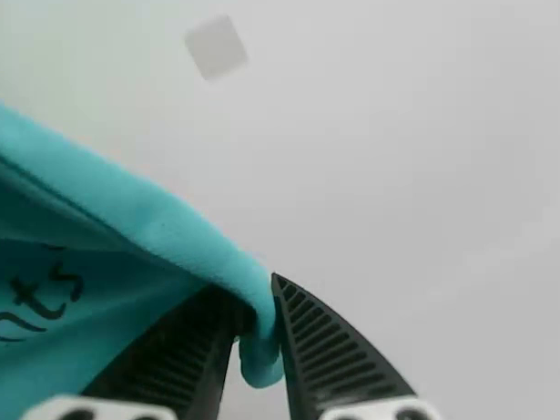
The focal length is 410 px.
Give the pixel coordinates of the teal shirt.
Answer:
(90, 262)

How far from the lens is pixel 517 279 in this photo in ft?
1.715

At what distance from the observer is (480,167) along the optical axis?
1.697ft

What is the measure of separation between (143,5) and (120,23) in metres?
0.038

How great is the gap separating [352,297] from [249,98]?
0.293 meters

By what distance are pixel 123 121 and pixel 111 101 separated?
30 mm

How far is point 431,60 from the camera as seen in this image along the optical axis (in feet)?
1.701

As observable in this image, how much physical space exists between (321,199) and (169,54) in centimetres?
27.5

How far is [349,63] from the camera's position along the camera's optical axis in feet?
1.733

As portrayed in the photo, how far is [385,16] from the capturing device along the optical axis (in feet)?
1.712

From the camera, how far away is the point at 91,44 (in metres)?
0.541

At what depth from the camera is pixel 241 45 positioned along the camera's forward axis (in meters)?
0.537

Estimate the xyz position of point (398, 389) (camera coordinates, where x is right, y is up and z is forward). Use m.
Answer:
(0.024, -0.036, 0.082)

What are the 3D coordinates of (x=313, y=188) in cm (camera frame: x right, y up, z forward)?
(4.4, 2.9, 53.4)

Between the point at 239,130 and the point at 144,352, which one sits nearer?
the point at 144,352

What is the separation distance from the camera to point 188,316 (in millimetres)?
106

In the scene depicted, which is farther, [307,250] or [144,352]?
[307,250]

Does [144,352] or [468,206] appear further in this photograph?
[468,206]
